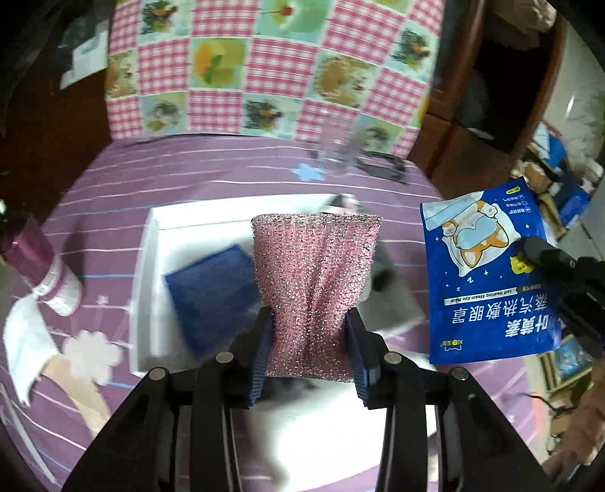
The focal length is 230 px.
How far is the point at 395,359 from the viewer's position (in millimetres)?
74

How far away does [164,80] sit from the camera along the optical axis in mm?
307

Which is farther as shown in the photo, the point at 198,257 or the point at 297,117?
the point at 297,117

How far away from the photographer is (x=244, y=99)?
1.273 ft

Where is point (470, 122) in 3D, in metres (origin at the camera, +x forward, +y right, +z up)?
(0.431, 0.437, 0.352)

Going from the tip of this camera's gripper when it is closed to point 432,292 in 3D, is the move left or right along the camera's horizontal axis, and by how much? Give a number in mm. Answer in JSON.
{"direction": "right", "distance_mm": 87}

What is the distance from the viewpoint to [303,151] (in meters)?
0.458

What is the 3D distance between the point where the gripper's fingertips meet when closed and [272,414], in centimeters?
11.3

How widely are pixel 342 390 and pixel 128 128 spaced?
0.660 meters

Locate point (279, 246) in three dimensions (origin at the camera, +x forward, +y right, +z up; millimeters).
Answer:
(124, -15, 4)

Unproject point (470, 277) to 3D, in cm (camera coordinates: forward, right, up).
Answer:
(12.5, 10.7, -1.6)

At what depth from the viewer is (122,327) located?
0.584 feet

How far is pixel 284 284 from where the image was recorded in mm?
116

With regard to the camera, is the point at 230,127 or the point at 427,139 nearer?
the point at 230,127

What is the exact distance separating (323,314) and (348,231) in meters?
0.045

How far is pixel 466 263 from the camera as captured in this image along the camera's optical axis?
13.0cm

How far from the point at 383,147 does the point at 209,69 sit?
443 mm

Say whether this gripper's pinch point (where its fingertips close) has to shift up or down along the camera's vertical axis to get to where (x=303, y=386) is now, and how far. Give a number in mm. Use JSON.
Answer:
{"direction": "down", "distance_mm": 84}

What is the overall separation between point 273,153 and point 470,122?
1.732 ft

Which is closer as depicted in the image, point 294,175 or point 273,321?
point 273,321

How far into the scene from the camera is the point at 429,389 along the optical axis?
6.2 centimetres

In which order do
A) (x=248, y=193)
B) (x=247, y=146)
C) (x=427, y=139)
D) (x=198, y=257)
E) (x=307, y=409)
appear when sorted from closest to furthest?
(x=307, y=409)
(x=198, y=257)
(x=248, y=193)
(x=247, y=146)
(x=427, y=139)

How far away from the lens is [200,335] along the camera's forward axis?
0.161m

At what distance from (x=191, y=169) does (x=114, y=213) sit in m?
0.162

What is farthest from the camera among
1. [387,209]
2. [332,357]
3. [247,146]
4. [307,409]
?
[247,146]

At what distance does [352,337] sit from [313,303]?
0.089 ft

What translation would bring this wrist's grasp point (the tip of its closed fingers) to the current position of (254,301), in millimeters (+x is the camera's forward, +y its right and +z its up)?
(59, -45, -6)
